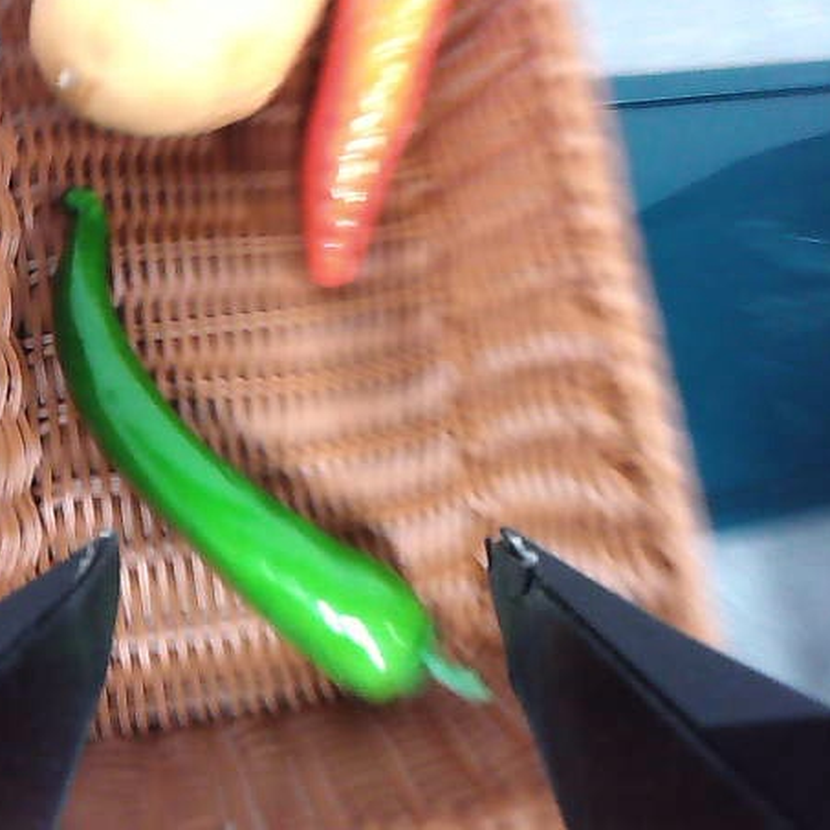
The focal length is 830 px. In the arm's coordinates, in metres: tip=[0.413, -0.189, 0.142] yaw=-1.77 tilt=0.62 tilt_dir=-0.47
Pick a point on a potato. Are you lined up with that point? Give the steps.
Potato: at (178, 35)
Spot straight below the gripper: (246, 573)
Error right in the image ≈ -0.023 m
Error up in the image ≈ 0.142 m
Image right, in the arm's axes = (cos(yaw), sin(yaw)) = (cos(-1.77), sin(-1.77)) = (-0.198, -0.980)
Image up, in the arm's axes = (-sin(yaw), cos(yaw)) = (0.980, -0.198)
Move = error right × image right + error up × image up = -0.023 × (-0.198, -0.980) + 0.142 × (0.980, -0.198) = (0.144, -0.006) m
Target = tip + move = (0.413, -0.189) + (0.144, -0.006) = (0.557, -0.195) m
Length of the move = √(0.144² + (-0.006)²) = 0.144 m
Lined up (within 0.02 m)? 0.144 ≥ 0.02, so no
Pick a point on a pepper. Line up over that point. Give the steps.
Pepper: at (211, 491)
Spot straight below the gripper: (246, 573)
Error right in the image ≈ -0.009 m
Error up in the image ≈ 0.022 m
Image right, in the arm's axes = (cos(yaw), sin(yaw)) = (cos(-1.77), sin(-1.77)) = (-0.198, -0.980)
Image up, in the arm's axes = (-sin(yaw), cos(yaw)) = (0.980, -0.198)
Move = error right × image right + error up × image up = -0.009 × (-0.198, -0.980) + 0.022 × (0.980, -0.198) = (0.023, 0.004) m
Target = tip + move = (0.413, -0.189) + (0.023, 0.004) = (0.436, -0.185) m
Length of the move = √(0.023² + 0.004²) = 0.023 m
Already lined up (within 0.02 m)? 0.023 ≥ 0.02, so no
